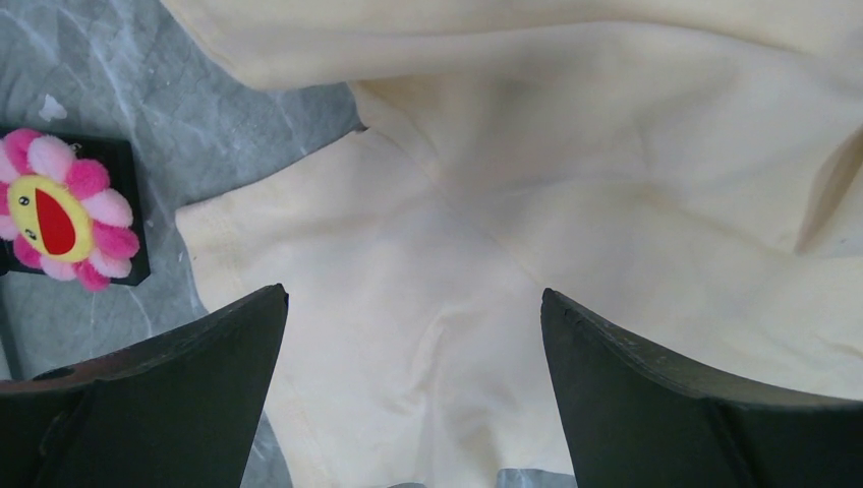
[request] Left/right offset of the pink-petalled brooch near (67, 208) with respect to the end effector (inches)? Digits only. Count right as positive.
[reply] -5.6
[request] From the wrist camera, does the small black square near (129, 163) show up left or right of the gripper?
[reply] left
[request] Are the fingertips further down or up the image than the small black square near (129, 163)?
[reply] down
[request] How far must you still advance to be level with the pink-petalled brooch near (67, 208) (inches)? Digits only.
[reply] 1.7
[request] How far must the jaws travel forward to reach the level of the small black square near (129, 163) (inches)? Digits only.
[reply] 2.8
